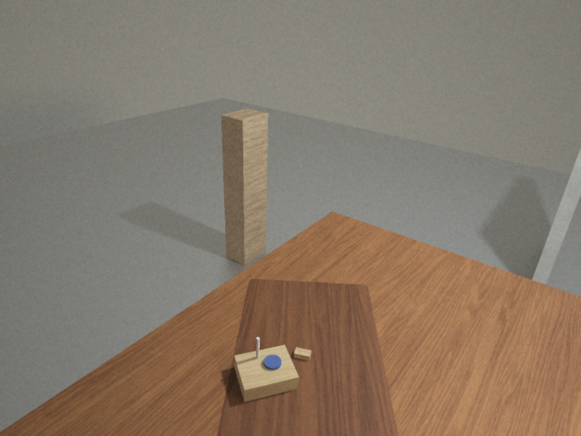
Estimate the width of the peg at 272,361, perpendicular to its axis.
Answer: 32 millimeters.
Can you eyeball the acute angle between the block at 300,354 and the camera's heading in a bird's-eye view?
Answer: 77°.
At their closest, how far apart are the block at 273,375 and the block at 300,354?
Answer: 17 millimeters.
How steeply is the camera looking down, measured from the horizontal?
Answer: 28°.
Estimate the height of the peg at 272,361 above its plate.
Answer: 6 millimeters.
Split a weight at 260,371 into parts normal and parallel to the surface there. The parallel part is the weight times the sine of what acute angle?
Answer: 0°.
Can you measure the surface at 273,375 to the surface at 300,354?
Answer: 88 millimeters.
